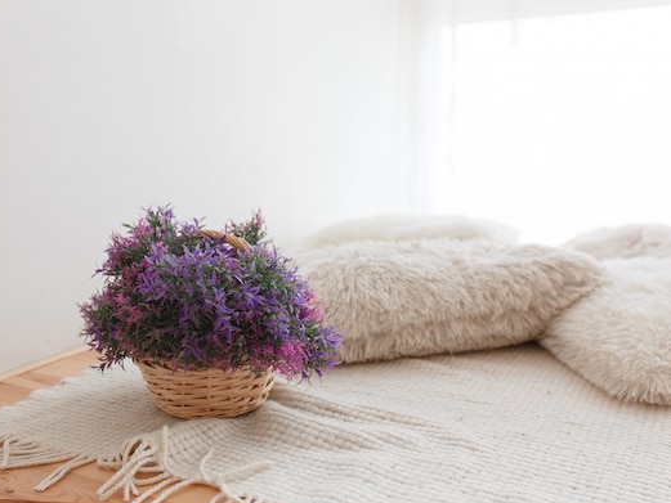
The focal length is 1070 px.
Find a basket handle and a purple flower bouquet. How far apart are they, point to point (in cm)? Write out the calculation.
Basket handle: at (226, 238), depth ≈ 128.0 cm
Purple flower bouquet: at (206, 302), depth ≈ 117.5 cm
Offset in the image plane ≈ 7.5 cm
Depth offset = 128.0 − 117.5 = 10.5 cm
Distance = √(offset in the image plane² + depth offset²) = √(7.5² + 10.5²) = 12.9 cm
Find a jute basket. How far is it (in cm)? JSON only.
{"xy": [209, 381], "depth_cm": 126.6}
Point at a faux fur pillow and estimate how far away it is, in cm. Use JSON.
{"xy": [443, 292], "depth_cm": 160.0}
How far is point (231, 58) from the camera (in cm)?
211.6
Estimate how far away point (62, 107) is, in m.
1.634
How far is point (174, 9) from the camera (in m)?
1.897
